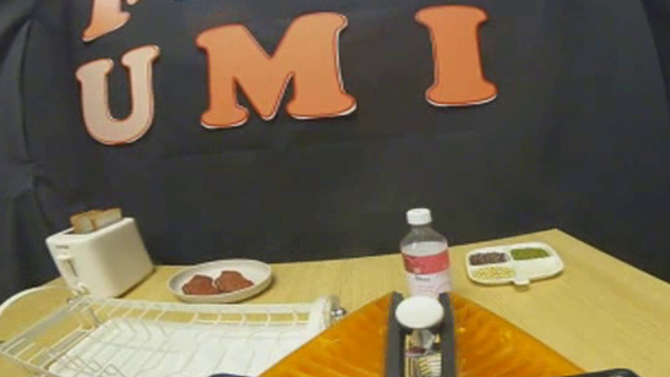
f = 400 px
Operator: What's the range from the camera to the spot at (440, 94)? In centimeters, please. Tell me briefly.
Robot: The spot at (440, 94) is at a depth of 75.6 cm.
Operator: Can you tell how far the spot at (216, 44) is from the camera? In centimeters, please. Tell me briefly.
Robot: The depth of the spot at (216, 44) is 79.9 cm.
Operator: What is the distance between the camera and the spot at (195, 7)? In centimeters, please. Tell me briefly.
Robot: The spot at (195, 7) is at a depth of 79.8 cm.
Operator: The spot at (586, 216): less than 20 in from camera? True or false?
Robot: False.
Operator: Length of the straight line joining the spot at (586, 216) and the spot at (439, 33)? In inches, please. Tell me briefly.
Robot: A string stretched from the spot at (586, 216) to the spot at (439, 33) would measure 22.0 in.
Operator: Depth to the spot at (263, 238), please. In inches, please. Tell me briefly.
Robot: The distance between the lens and the spot at (263, 238) is 33.1 in.
